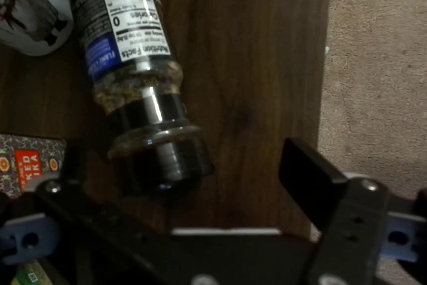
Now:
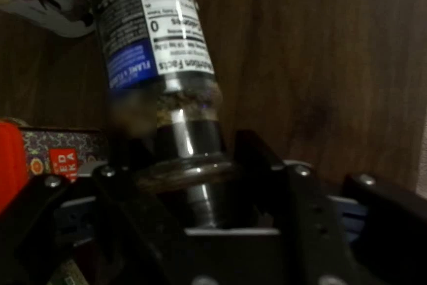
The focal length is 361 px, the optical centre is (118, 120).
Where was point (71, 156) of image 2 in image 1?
[34, 157]
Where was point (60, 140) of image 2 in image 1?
[24, 143]
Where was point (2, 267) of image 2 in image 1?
on the gripper
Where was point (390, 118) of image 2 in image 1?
[294, 118]
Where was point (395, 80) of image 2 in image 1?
[296, 88]
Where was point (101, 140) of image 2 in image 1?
[62, 146]
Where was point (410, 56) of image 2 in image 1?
[306, 69]
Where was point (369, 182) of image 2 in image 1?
on the gripper
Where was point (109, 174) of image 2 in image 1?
on the gripper
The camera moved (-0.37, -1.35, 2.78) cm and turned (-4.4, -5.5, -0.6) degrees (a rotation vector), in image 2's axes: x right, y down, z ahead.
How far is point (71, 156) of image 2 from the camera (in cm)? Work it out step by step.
Same point in image 1: (34, 157)
Lens distortion: small
Corrected for the turn = (34, 157) rotated by (4.4, 5.5, 0.6) degrees = (70, 128)
Parallax in y = 128 - 156 = -28 px
Pixels from centre = 128 - 120 = 8 px
Depth = (focal length * move down - pixels from centre * move ahead) / parallax = (361 * (-1.35) - 8 * 2.78) / (-28) = (-487.35 - 22.24) / (-28) = -509.59 / (-28) = 18.2 cm
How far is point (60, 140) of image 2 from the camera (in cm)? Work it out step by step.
Same point in image 1: (24, 143)
Lens distortion: small
Corrected for the turn = (24, 143) rotated by (4.4, 5.5, 0.6) degrees = (60, 114)
Parallax in y = 114 - 140 = -26 px
Pixels from centre = 114 - 120 = -6 px
Depth = (focal length * move down - pixels from centre * move ahead) / parallax = (361 * (-1.35) - (-6) * 2.78) / (-26) = (-487.35 - (-16.68)) / (-26) = -470.67 / (-26) = 18.1 cm
